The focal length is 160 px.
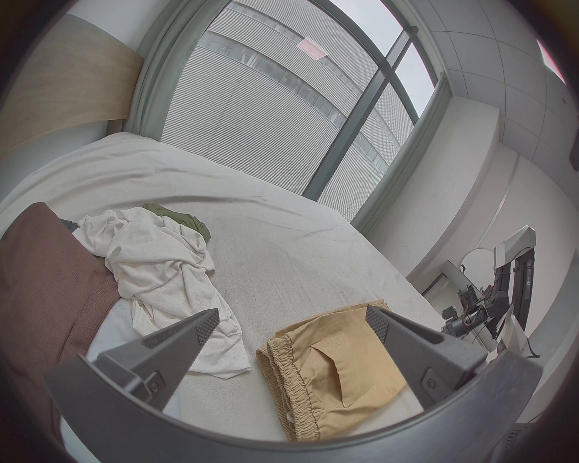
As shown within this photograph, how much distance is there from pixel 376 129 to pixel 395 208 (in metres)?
1.030

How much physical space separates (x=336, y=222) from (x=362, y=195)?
0.854m

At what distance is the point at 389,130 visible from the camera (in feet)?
4.404

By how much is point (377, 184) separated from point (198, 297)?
2070 mm

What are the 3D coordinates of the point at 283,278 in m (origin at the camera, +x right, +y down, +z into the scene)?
(-0.012, 0.114, 0.371)

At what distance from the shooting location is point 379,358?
0.904 ft

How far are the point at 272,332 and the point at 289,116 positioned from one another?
52.72 inches

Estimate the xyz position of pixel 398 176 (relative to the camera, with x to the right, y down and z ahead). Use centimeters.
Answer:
(132.3, -66.4, 158.3)

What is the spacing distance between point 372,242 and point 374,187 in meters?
0.730

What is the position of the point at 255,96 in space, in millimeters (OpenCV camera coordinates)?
(-232, -948, 870)

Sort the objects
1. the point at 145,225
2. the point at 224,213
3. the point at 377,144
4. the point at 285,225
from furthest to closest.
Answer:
the point at 377,144, the point at 285,225, the point at 224,213, the point at 145,225

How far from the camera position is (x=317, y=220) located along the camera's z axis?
0.923 metres

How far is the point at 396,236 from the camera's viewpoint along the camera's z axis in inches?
68.47

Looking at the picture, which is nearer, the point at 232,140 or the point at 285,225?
the point at 285,225

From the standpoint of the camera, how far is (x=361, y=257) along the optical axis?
2.605 feet

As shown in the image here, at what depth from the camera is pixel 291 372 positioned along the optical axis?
159mm

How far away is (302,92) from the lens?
0.957m

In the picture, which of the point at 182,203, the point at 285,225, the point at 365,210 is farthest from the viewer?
the point at 365,210

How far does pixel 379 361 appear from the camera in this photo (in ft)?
0.873

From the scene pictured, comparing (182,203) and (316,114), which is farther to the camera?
(316,114)

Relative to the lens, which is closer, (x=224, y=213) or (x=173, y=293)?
(x=173, y=293)

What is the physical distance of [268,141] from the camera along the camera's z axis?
110.7cm

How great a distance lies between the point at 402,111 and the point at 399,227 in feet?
4.630
